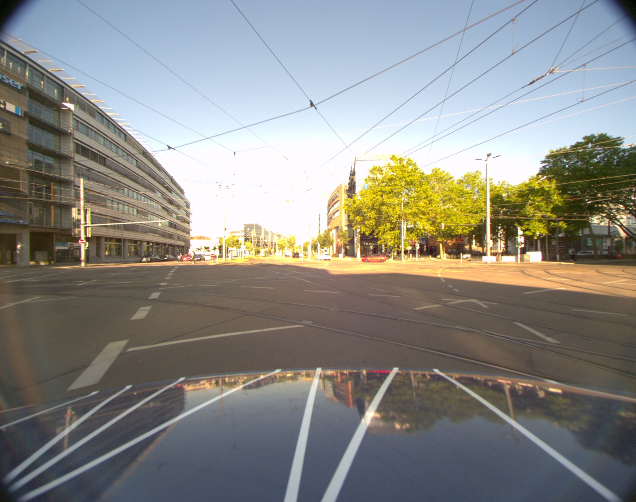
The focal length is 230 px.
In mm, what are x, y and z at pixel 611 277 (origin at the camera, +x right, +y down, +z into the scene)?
(18484, 1669, 14157)

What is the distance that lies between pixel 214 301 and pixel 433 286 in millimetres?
9809

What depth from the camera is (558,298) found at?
8.02 meters

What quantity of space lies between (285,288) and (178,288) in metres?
5.18

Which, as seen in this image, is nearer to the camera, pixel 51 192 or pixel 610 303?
pixel 610 303

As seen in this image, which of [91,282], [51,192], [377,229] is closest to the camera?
[91,282]

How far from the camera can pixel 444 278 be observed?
1377cm

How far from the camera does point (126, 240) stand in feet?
140

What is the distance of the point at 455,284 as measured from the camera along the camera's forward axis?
37.1 feet

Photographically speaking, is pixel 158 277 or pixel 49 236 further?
pixel 49 236

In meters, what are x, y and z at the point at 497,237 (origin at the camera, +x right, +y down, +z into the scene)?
(48.04, -3.65, 60.57)

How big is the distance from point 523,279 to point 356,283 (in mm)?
10054

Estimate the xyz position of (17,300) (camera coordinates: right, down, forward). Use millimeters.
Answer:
(-10739, 1791, 8188)

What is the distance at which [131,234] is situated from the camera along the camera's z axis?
4341 centimetres

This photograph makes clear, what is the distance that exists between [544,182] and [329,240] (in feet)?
140

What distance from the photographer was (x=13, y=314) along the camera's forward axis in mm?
6252

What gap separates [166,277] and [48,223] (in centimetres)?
2671

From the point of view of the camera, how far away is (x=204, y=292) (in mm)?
9678

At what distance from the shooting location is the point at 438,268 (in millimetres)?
20840

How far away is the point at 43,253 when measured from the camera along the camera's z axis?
101 feet

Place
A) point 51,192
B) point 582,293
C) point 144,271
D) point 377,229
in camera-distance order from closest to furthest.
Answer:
point 582,293
point 144,271
point 51,192
point 377,229

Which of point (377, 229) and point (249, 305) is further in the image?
point (377, 229)

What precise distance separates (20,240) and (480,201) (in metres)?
73.0
